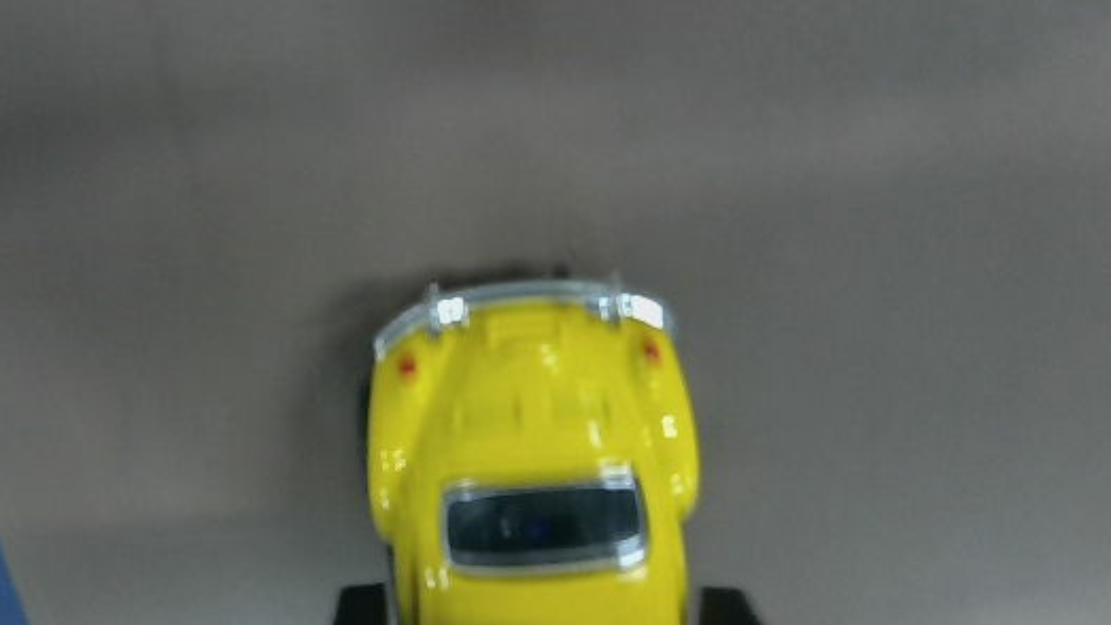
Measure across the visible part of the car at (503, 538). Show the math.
Real span ≈ 4.1 cm
Edge pixels: (383, 538), (680, 538)
Span in pixels = 680 - 383 = 297 px
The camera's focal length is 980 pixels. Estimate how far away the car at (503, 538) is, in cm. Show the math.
Depth = focal length · real span / span in pixels = 980 · 4.1 / 297 = 13.5 cm
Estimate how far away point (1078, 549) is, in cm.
17.8
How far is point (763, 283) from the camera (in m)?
0.152
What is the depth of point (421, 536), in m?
0.132
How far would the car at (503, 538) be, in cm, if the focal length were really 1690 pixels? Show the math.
Depth = focal length · real span / span in pixels = 1690 · 4.1 / 297 = 23.3 cm
